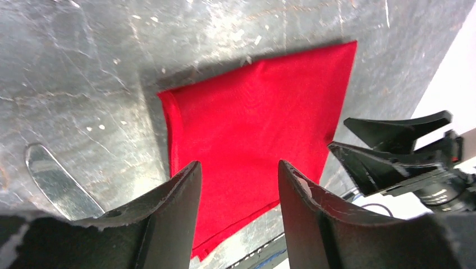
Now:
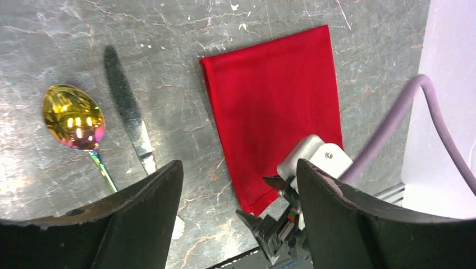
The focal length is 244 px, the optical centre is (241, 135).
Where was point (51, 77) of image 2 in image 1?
out of view
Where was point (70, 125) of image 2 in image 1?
out of view
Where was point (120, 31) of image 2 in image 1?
[47, 120]
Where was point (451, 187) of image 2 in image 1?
hidden
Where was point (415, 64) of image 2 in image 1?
[445, 49]
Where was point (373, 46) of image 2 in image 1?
[407, 41]
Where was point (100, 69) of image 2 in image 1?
[24, 179]
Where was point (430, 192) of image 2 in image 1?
hidden
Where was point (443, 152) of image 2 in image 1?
hidden
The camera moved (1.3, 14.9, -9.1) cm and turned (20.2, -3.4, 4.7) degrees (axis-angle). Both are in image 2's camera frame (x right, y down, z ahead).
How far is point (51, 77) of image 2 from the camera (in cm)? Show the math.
In image 1: out of view, so can't triangulate
Depth ≈ 20.6 cm
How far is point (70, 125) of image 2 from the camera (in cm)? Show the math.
In image 1: out of view, so can't triangulate
Depth ≈ 19.4 cm
